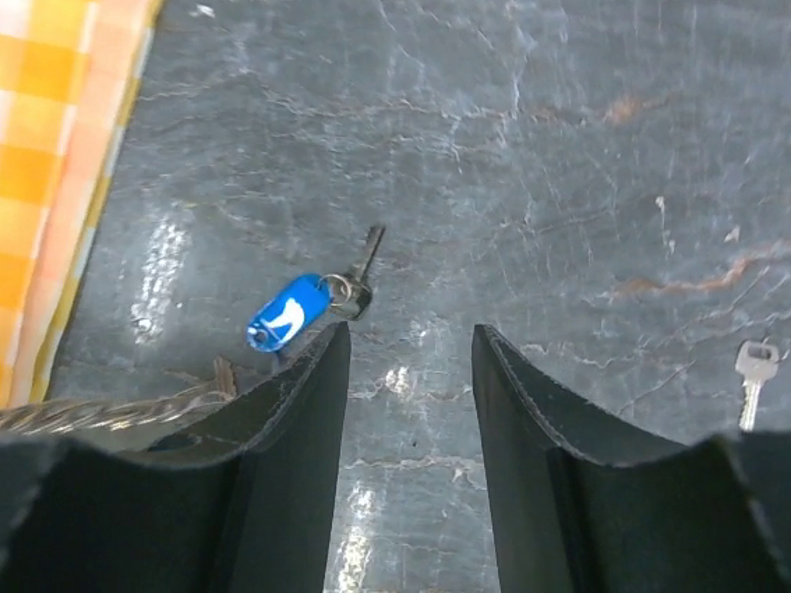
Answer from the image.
After turning the printed photo 360 degrees, which side of the blue key @ (306, 299) is the metal key @ (759, 359) on, right or left?
Options: left | right
Answer: right
If a spotlight sweeping sideways lit the metal key @ (759, 359) first and then the blue key @ (306, 299), which way was it moving, left or right?
Options: right | left
Answer: left
